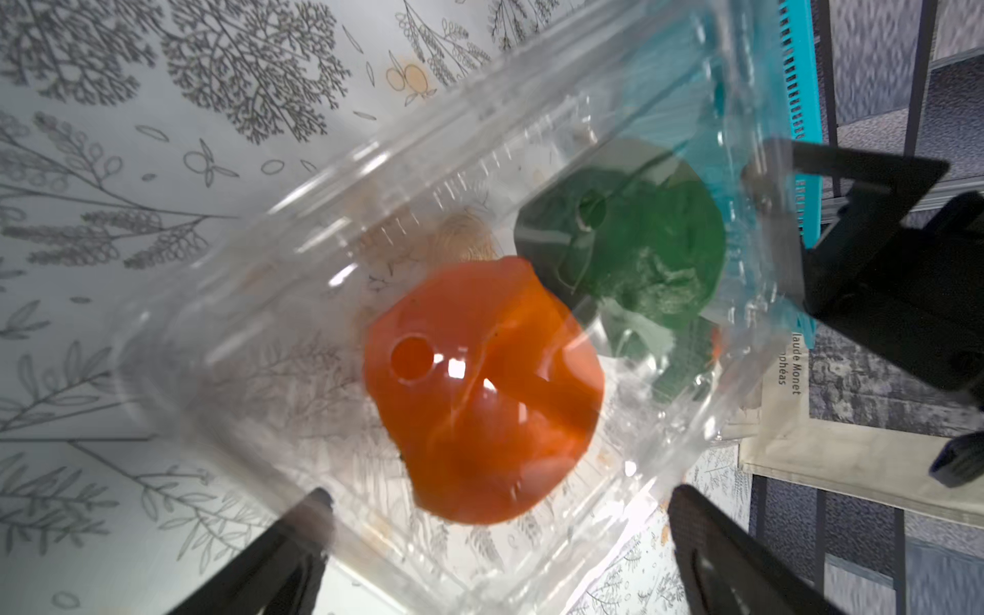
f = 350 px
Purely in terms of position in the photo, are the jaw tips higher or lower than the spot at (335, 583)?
higher

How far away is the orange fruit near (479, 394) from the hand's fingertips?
about 2.8 cm

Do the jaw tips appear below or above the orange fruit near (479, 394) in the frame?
below

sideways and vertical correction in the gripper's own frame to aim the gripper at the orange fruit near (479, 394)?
left 0.5 cm, up 2.6 cm

